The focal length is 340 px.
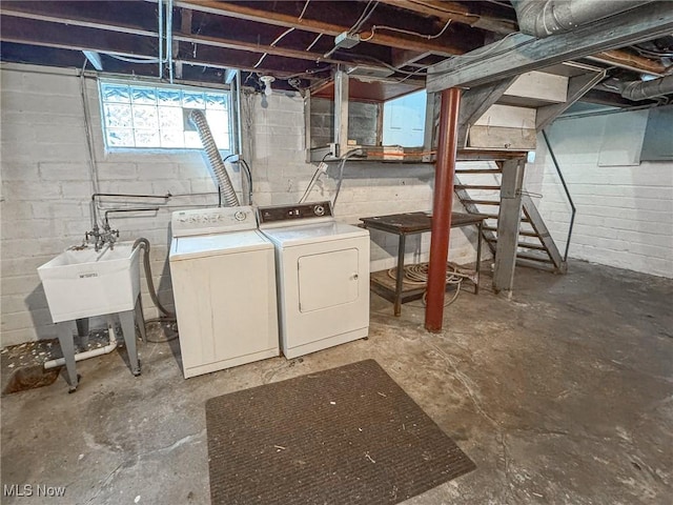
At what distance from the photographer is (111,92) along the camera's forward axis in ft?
8.31

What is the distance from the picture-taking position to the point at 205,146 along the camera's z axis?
2.62 meters

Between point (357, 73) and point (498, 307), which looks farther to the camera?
point (498, 307)

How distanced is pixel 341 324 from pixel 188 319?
3.45 feet

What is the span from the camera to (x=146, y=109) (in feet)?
8.77

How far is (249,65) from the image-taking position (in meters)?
2.51

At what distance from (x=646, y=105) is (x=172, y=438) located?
220 inches

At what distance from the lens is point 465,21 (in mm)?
1729

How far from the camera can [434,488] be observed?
146cm

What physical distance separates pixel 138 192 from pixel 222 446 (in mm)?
1988

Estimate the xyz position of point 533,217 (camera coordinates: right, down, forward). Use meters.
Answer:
(2.28, -0.41, 3.96)

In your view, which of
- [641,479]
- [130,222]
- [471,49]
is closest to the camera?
[641,479]

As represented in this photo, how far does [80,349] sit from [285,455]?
6.02ft

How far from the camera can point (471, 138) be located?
2986 millimetres

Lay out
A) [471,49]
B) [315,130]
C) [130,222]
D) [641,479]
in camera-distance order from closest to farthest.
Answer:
[641,479] → [471,49] → [130,222] → [315,130]

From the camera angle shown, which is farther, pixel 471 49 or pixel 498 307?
pixel 498 307

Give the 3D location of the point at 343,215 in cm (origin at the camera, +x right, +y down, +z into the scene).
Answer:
(7, -38, 350)

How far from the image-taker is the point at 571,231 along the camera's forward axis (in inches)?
183

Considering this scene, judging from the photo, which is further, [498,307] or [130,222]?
[498,307]

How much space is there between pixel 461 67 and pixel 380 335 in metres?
2.00

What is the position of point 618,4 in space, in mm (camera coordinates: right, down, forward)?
(1011, -887, 1225)

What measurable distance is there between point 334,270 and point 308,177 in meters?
1.19

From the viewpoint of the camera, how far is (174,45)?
210cm
